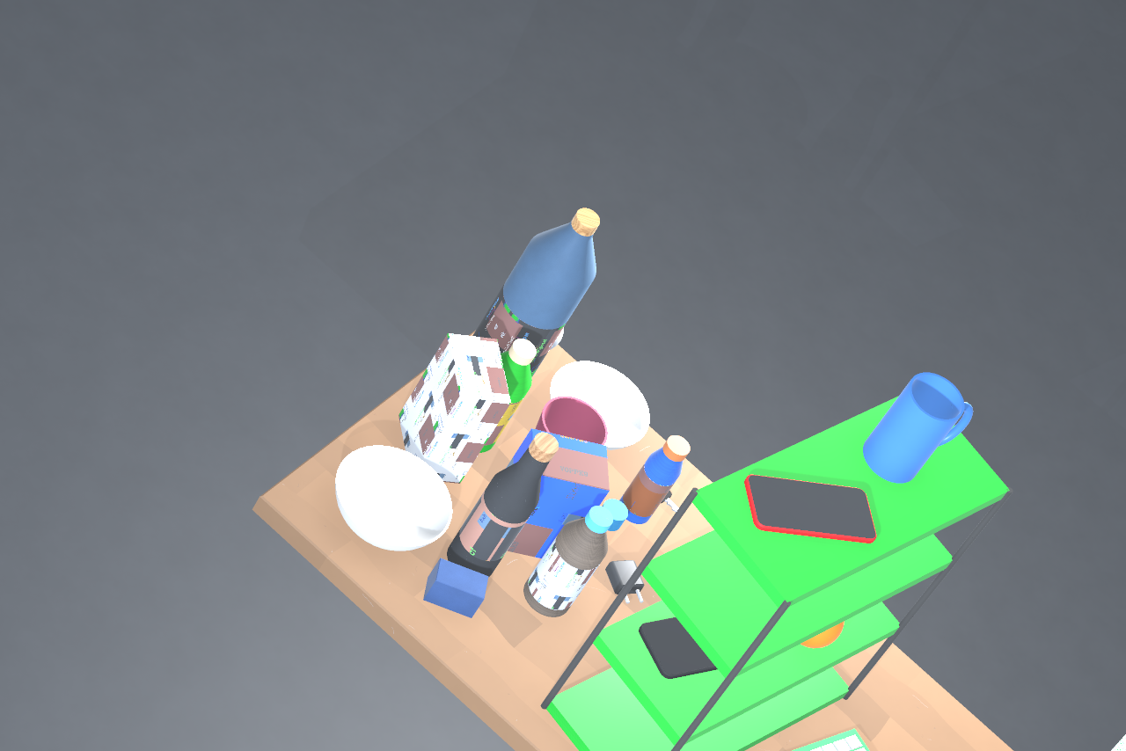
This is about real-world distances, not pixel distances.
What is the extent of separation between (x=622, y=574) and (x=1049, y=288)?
2067 mm

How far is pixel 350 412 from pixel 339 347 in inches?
4.80

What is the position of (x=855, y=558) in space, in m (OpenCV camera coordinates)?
(0.317, 0.199, 4.290)

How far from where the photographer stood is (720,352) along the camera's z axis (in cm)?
618.4

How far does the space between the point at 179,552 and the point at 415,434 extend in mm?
905

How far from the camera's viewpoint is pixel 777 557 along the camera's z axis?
13.924 feet

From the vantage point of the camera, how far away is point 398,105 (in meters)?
6.241

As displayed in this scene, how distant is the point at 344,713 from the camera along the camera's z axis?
543.9 centimetres

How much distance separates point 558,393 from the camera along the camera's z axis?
485.0 cm

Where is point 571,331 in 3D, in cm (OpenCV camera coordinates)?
(1.3, -6.8, 608.1)

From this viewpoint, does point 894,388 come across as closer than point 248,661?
No

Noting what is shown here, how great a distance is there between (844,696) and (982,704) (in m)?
1.231

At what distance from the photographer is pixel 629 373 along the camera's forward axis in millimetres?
6074

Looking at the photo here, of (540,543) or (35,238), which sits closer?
(540,543)

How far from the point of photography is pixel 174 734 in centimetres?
530.2

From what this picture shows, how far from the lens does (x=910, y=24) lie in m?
6.886

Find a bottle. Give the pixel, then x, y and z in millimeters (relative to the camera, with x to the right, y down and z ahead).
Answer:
[544, 287], at (-22, -104, 4656)

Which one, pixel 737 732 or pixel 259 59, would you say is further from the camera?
pixel 259 59
